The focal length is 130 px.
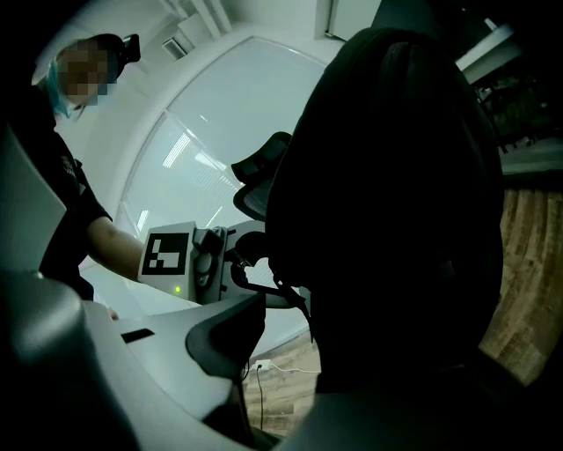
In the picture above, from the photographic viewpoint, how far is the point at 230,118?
32.26 inches

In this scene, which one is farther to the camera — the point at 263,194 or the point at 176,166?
the point at 176,166

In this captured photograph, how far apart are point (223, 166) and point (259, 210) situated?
58.1 cm

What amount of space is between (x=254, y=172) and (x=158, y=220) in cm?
117.2

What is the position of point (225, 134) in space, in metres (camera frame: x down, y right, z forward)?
(-0.700, -0.425, 0.842)

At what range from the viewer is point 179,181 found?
94.5 cm

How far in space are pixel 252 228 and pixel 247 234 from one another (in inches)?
0.46

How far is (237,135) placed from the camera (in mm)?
833

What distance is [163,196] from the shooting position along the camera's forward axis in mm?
990

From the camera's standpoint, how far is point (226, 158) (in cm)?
86.9

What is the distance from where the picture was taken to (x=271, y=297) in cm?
14.6

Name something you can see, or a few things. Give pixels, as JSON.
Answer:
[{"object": "bag", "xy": [397, 203]}]

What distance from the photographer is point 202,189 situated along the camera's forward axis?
36.37 inches

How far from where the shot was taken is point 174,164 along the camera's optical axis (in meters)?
0.93

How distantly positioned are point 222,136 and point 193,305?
1.66 meters

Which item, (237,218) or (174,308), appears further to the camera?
(174,308)

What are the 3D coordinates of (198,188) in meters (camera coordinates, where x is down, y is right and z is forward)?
(-0.308, -0.658, 0.927)

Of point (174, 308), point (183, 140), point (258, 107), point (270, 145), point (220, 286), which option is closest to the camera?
point (220, 286)
